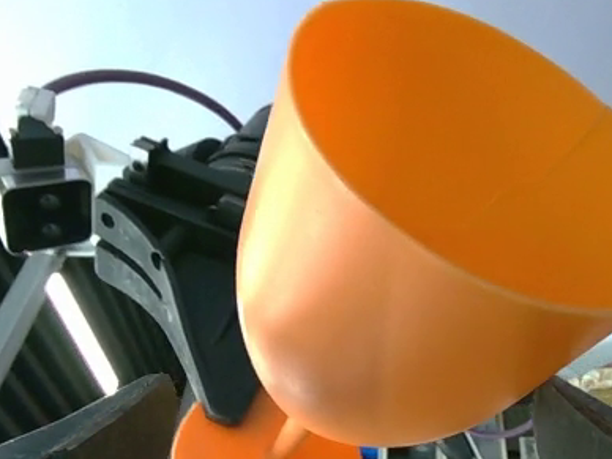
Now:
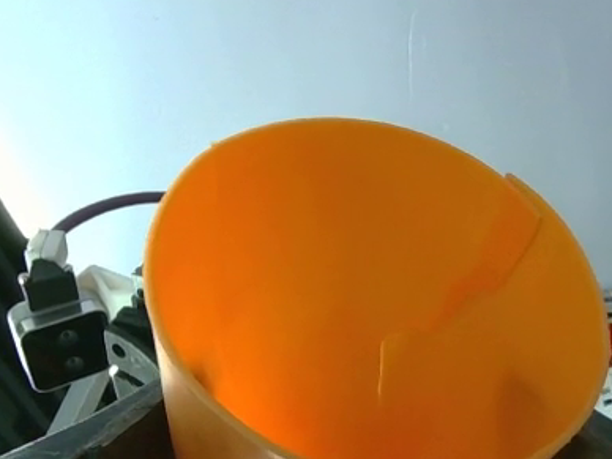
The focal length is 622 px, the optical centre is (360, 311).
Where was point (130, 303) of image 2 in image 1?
[121, 175]
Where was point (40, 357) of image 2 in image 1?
[18, 217]
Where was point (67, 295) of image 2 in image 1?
[53, 158]
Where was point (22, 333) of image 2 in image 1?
[3, 190]
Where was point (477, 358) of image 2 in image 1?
[515, 223]
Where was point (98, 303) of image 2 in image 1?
[83, 172]
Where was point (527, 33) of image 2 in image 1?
out of view
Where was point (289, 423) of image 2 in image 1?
hidden
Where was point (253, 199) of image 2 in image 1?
[329, 27]
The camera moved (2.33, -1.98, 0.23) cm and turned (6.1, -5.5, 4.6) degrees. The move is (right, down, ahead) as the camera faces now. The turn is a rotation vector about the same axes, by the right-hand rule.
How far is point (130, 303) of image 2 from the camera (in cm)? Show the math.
Match in image 1: (121, 175)
Lens distortion: small
Corrected for the turn = (121, 175) rotated by (-6.1, 5.5, -4.6) degrees = (183, 262)
Disparity in x = 183 - 130 = 53 px
Pixels from centre = 183 - 360 = -177 px
Depth = (focal length * move right - pixels from centre * move ahead) / disparity = (622 * 2.33 - (-177) * 0.23) / 53 = (1449.26 - (-40.71)) / 53 = 1489.97 / 53 = 28.1 cm
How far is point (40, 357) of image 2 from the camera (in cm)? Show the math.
Match in image 1: (18, 217)
Lens distortion: small
Corrected for the turn = (18, 217) rotated by (-6.1, 5.5, -4.6) degrees = (91, 310)
Disparity in x = 91 - 40 = 51 px
Pixels from centre = 91 - 360 = -269 px
Depth = (focal length * move right - pixels from centre * move ahead) / disparity = (622 * 2.33 - (-269) * 0.23) / 51 = (1449.26 - (-61.87)) / 51 = 1511.13 / 51 = 29.6 cm
